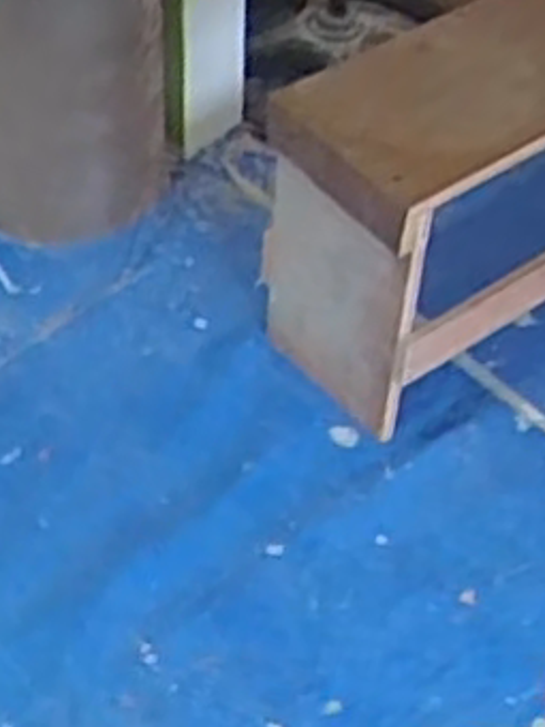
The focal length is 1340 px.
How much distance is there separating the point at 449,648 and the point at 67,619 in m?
0.467

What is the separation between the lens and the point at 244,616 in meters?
1.624

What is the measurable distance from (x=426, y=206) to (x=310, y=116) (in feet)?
0.589

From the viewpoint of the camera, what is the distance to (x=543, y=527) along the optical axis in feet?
5.604

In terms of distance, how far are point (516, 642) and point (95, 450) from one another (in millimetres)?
601

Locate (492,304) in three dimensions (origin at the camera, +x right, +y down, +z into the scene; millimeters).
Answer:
(279, -73, 1729)

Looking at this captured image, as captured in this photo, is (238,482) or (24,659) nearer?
(24,659)

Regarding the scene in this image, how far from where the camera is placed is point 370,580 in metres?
1.664

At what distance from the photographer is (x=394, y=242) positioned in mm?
1543

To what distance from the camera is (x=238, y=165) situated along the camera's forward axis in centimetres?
210.4

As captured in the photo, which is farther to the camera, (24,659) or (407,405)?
(407,405)

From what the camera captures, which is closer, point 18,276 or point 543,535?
point 543,535

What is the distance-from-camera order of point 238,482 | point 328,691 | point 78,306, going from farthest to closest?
point 78,306 > point 238,482 > point 328,691

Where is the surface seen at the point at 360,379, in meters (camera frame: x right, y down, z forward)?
(0.115, 0.022, 1.776)

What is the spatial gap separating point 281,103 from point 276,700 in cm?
69.3

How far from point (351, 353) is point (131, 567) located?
0.397 metres

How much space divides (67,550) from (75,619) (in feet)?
0.318

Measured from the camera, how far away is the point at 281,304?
186.4cm

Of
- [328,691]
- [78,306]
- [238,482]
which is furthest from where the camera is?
[78,306]

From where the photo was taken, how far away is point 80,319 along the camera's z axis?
6.335ft

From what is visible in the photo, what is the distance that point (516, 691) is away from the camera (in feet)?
5.146

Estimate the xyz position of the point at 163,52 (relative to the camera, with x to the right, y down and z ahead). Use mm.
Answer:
(-153, -433, 1904)

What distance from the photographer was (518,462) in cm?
177.9
